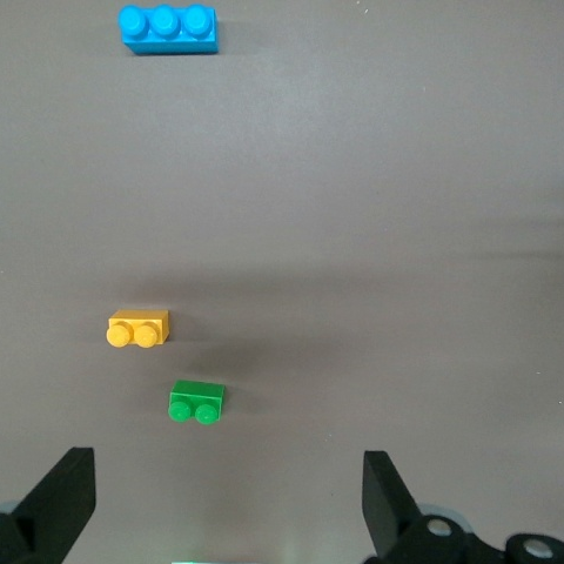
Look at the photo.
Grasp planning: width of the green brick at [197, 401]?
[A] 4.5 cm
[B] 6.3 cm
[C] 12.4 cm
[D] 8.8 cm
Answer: [B]
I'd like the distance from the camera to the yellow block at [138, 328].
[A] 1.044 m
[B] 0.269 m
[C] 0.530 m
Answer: [C]
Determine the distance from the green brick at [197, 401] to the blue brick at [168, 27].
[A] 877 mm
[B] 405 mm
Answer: [B]
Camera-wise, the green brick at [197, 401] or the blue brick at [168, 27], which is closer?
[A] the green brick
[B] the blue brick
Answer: [B]
